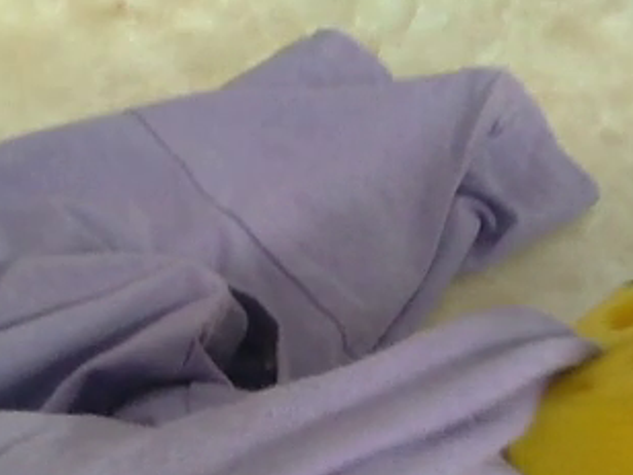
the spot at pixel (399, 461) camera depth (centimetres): 10.8
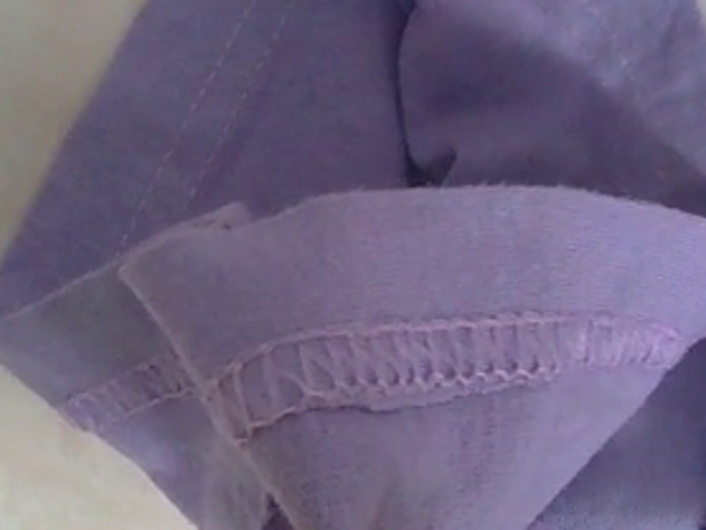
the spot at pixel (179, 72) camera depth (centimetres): 16.1
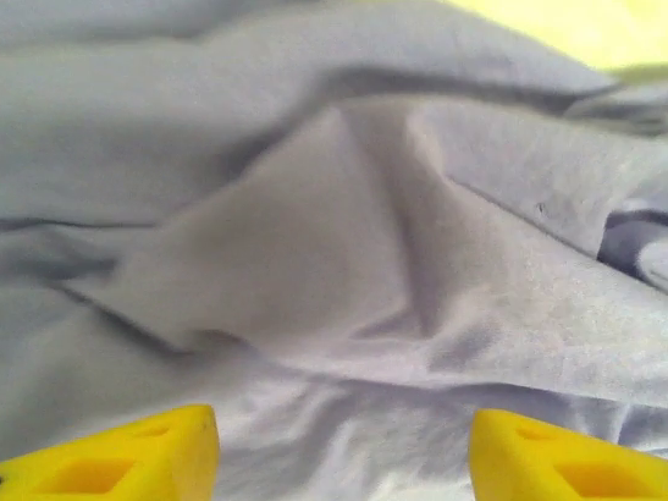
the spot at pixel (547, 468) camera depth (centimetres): 6.7
